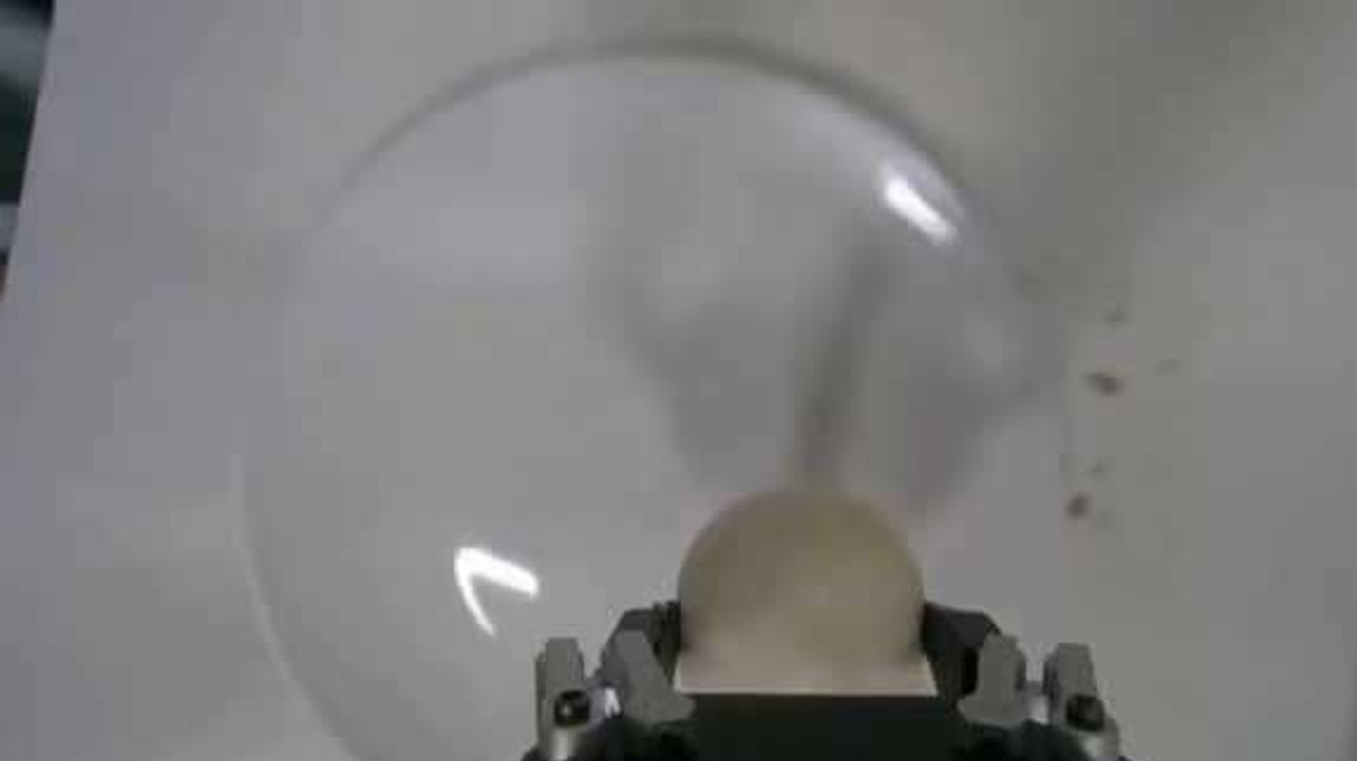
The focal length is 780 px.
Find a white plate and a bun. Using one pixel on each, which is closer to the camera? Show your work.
White plate: pixel (476, 424), depth ~ 31.3 cm
Bun: pixel (800, 584), depth ~ 22.5 cm
Depths: 22.5 < 31.3
Closer: bun
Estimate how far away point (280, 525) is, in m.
0.304
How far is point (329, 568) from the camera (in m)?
0.307
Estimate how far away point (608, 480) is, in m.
0.320
